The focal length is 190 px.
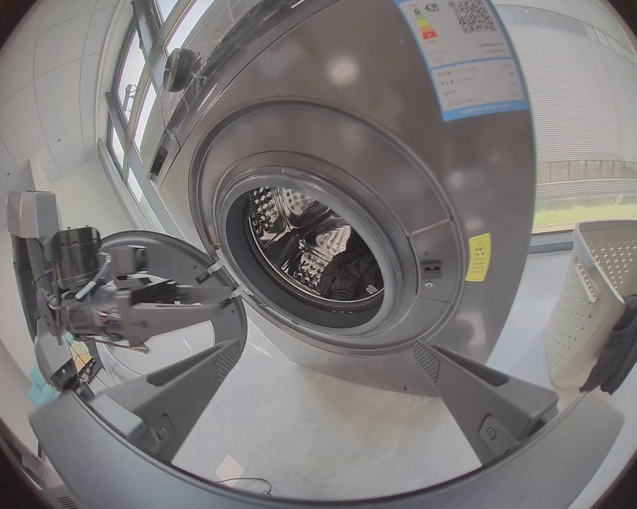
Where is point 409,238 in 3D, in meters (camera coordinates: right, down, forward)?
(0.089, -0.016, 0.170)

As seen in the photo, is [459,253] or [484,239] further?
[459,253]

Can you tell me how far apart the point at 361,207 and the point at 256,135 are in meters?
0.13

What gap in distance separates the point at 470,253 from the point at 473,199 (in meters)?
0.05

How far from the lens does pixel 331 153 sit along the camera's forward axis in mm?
153

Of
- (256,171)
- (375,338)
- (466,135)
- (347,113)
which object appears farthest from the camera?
(375,338)

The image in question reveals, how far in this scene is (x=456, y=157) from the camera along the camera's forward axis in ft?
0.34

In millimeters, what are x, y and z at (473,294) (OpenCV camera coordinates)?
(163, 43, 158)

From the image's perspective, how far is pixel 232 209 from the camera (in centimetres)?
27.3

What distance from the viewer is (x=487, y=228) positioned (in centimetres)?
11.8

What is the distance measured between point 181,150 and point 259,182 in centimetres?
15.7

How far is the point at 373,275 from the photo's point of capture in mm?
443

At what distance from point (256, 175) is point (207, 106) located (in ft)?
0.34

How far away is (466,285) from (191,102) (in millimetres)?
372

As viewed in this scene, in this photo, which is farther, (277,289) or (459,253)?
(277,289)

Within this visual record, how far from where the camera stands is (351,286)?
45.0 cm

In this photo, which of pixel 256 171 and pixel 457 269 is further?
pixel 256 171

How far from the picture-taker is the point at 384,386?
43.4 centimetres

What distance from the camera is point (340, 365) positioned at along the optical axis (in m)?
0.46

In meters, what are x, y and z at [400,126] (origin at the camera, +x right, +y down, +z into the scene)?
(0.058, -0.091, 0.109)

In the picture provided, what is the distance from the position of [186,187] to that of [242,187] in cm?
14.6

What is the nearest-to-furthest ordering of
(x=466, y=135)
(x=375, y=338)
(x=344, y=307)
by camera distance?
1. (x=466, y=135)
2. (x=375, y=338)
3. (x=344, y=307)

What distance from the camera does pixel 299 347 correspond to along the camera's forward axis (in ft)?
1.64
